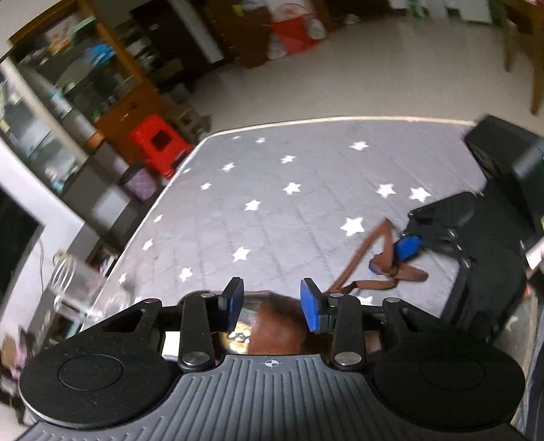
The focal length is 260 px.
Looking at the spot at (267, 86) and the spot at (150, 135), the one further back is the spot at (267, 86).
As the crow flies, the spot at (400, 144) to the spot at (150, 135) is two hundred six centimetres.
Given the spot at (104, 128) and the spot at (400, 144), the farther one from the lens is the spot at (104, 128).
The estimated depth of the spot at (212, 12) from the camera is two hundred sixty-six centimetres.
